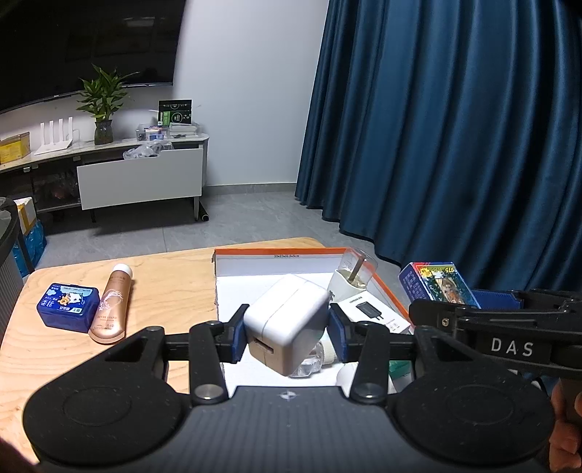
Query: Estimate the camera's range to the rose-gold tube near (111,304). (in inches) Just the number.
Result: 11.1
Query: Looking at this photo, is the white charger block near (286,324) or the blue tin near (68,306) farther from where the picture was taken?
Result: blue tin
Query: how much farther is the TV stand near (140,178) compared to the small charger package near (375,313)
(in inches) Just the number.
Result: 30.0
